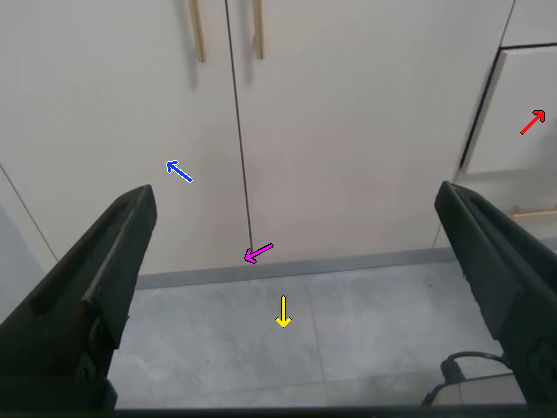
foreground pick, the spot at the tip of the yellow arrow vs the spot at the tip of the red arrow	the spot at the tip of the red arrow
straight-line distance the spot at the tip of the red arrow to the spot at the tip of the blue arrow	67 centimeters
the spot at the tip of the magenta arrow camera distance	85 centimeters
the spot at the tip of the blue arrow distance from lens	65 centimeters
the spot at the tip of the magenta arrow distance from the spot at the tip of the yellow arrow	18 centimeters
